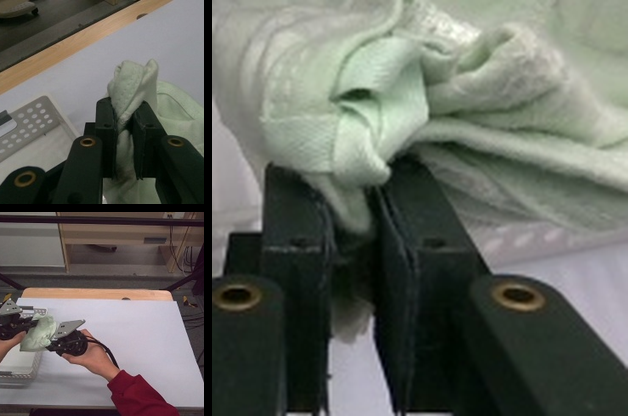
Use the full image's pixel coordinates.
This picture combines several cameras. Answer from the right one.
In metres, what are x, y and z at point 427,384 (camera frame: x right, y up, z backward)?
(0.000, -0.023, -0.083)

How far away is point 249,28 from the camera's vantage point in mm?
95

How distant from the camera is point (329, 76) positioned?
8.7cm

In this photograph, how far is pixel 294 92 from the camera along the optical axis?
3.41 inches

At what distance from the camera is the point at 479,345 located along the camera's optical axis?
0.231ft

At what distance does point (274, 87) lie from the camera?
0.087 metres

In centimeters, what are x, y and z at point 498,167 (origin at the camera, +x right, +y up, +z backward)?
(1.2, 0.7, -10.1)

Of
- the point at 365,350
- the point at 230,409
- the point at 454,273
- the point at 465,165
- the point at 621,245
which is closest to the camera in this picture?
the point at 230,409

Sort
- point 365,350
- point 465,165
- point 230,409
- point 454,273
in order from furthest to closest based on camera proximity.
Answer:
point 365,350
point 465,165
point 454,273
point 230,409

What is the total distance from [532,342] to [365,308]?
0.124 feet

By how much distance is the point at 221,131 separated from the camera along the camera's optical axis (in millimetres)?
322

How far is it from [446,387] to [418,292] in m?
0.014

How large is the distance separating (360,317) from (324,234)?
2.2 cm

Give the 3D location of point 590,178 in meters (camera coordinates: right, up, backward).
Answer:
(0.025, 0.005, -0.098)

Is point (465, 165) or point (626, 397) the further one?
point (465, 165)

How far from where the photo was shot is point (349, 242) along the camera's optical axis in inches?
3.69

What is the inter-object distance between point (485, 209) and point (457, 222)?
0.078 ft

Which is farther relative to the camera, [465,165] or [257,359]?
[465,165]

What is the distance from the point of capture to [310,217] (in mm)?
84

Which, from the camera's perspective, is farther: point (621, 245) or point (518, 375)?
point (621, 245)

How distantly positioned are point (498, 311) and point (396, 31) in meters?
0.046

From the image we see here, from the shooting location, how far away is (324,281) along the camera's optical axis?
80 millimetres
